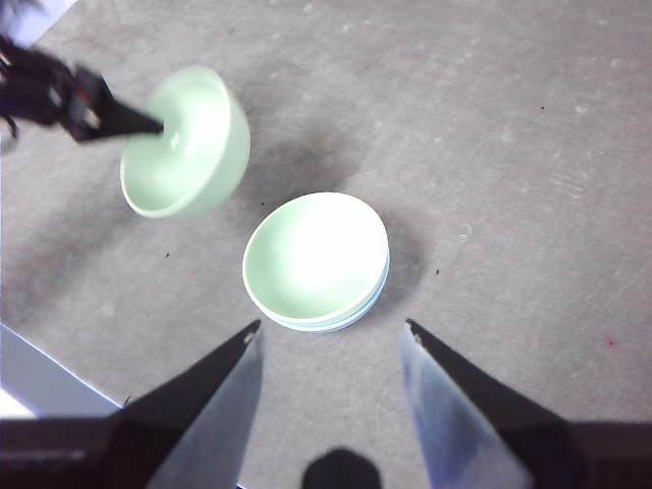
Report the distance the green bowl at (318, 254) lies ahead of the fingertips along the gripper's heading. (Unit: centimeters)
32.2
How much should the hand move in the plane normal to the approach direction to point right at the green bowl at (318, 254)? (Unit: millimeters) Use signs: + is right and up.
-15, -110
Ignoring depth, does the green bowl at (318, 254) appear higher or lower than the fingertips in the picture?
higher
